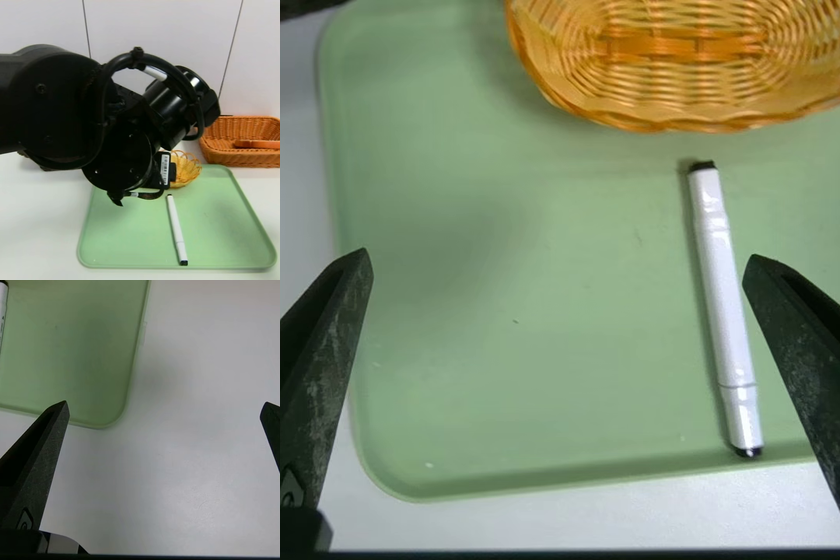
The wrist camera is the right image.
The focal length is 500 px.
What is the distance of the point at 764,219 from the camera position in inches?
11.01

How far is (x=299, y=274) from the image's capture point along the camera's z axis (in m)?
0.262

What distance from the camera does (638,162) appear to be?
10.87 inches

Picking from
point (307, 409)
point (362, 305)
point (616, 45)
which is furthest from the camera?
point (616, 45)

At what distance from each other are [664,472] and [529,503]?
0.074 meters

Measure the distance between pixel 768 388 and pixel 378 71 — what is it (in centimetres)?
27.2

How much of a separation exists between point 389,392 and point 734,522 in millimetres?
196

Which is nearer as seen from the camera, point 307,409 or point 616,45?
point 307,409

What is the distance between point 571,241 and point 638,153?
2.35 inches

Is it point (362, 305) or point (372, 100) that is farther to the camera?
point (372, 100)

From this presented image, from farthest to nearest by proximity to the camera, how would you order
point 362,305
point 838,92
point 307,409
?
point 838,92, point 362,305, point 307,409

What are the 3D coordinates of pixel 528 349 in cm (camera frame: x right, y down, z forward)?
(-1.8, 3.7, 26.8)

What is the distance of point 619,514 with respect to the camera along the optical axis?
0.880ft

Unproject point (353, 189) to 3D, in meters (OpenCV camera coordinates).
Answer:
(-0.113, -0.049, 0.264)

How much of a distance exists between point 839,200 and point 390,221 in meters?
0.243

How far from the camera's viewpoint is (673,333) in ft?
0.897

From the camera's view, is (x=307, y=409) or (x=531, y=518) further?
(x=531, y=518)

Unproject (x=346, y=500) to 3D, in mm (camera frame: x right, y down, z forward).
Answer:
(-115, 119, 259)

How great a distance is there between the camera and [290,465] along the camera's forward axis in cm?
7.3

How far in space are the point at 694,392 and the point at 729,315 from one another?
46 millimetres

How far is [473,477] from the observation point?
263mm

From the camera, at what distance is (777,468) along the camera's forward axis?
10.84 inches

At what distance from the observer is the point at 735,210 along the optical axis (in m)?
0.279
